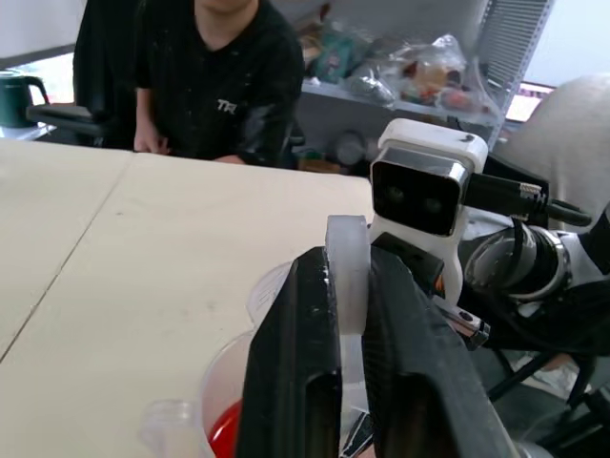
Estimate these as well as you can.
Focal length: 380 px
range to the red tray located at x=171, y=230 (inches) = no red tray in view
estimated depth of the point at x=444, y=82 (inches) = 55
farther object (the point at x=510, y=291 | the point at x=359, y=220) = point at x=510, y=291
person (x, y) = x=211, y=77
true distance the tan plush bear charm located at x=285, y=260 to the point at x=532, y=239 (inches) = tan plush bear charm not visible
